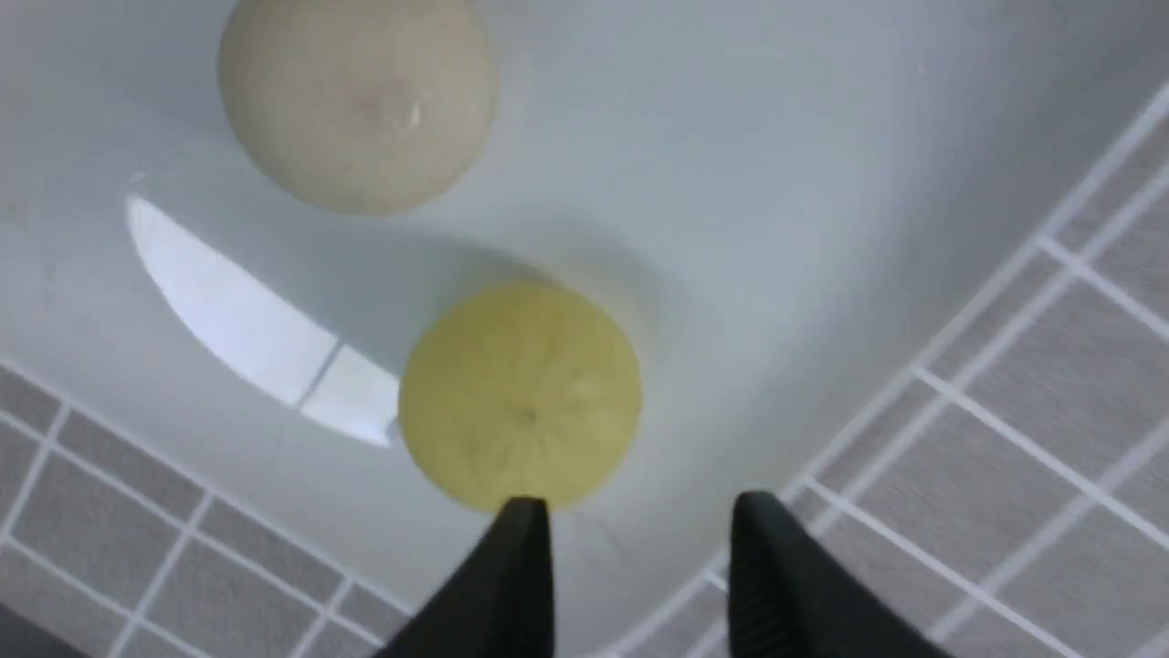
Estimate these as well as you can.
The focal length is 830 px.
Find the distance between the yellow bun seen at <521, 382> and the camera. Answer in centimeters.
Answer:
17.4 cm
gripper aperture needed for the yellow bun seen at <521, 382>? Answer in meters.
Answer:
0.054 m
